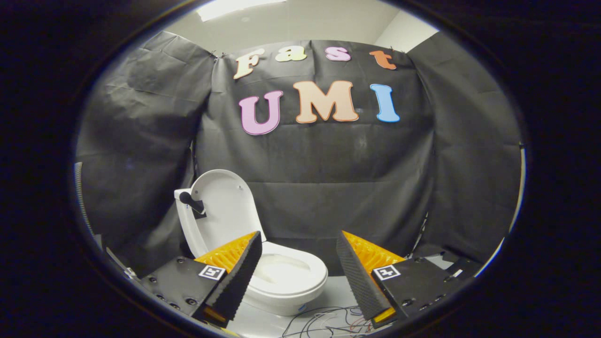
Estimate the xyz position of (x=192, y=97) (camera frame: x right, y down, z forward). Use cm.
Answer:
(-74.7, -60.2, 69.9)

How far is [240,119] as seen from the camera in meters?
0.869

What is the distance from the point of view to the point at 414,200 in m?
0.799

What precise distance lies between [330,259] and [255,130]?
42.62 inches

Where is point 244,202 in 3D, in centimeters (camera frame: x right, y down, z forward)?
(-29.4, 15.7, 72.2)

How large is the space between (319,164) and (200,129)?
33.64 inches

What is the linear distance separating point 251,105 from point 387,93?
2.839ft

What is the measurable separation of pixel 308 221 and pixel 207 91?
1.266m

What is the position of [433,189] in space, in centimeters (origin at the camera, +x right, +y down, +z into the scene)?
(90.5, 11.7, 78.1)

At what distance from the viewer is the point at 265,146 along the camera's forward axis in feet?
2.876

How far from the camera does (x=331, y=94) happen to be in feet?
2.497

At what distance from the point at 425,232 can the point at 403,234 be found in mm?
223

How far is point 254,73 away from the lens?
0.807 metres

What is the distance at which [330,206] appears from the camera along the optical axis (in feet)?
2.851

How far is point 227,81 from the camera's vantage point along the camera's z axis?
2.721 ft

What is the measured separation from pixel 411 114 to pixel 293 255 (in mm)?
1133

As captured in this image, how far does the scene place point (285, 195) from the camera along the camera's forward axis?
0.895 m

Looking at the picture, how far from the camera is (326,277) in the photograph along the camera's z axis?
1.257 ft
